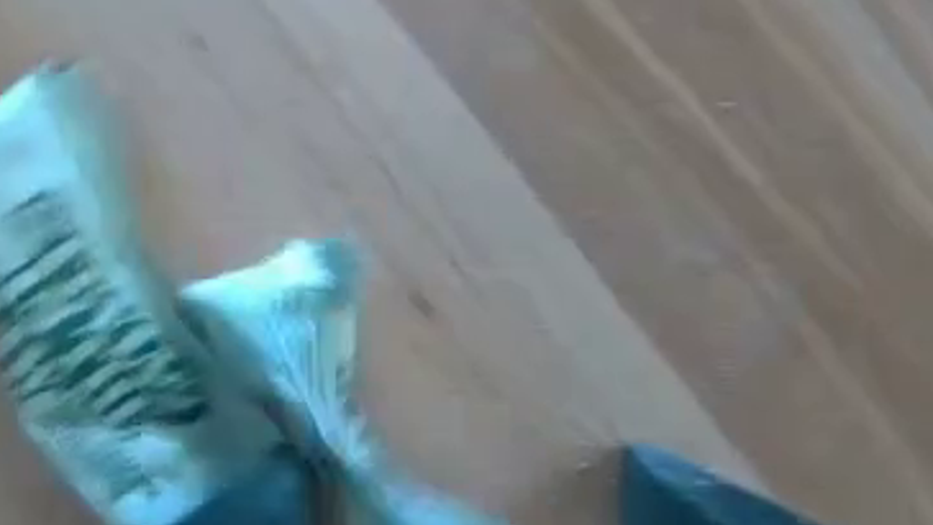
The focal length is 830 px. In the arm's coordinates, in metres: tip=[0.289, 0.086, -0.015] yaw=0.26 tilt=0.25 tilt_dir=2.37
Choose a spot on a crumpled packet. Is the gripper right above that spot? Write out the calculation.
Crumpled packet: pixel (334, 423)
Spot straight below the gripper: (479, 474)
Gap right in the image ≈ -0.018 m
Gap up in the image ≈ 0.008 m
Image right, in the arm's axes = (cos(yaw), sin(yaw)) = (cos(0.26), sin(0.26)) = (0.966, 0.257)
Image up, in the arm's axes = (-sin(yaw), cos(yaw)) = (-0.257, 0.966)
Move = gap right × image right + gap up × image up = -0.018 × (0.966, 0.257) + 0.008 × (-0.257, 0.966) = (-0.019, 0.003) m
Goal = tip + move = (0.289, 0.086) + (-0.019, 0.003) = (0.270, 0.089) m
Distance to move = √((-0.019)² + 0.003²) = 0.019 m
Lined up (within 0.02 m)? 0.019 < 0.02, so yes
